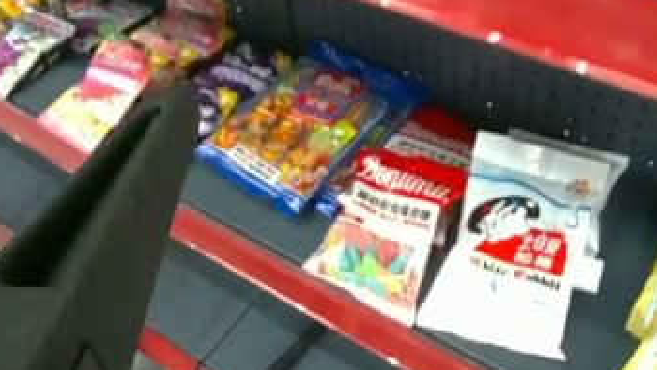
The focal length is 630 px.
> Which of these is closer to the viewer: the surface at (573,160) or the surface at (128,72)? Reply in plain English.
Between the surface at (573,160) and the surface at (128,72), the one that comes first in depth is the surface at (573,160).
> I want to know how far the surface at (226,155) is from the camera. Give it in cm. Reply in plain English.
In camera coordinates, the surface at (226,155) has a depth of 75.4 centimetres.
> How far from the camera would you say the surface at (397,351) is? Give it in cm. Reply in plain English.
The surface at (397,351) has a depth from the camera of 64.5 centimetres.
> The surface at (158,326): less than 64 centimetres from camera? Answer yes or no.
no
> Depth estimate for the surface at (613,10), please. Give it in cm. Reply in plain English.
The camera is separated from the surface at (613,10) by 26.1 centimetres.
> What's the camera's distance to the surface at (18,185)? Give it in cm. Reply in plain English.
The camera depth at the surface at (18,185) is 133.3 centimetres.
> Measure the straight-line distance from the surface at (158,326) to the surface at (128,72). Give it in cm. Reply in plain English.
The estimated distance from the surface at (128,72) to the surface at (158,326) is 45.3 centimetres.
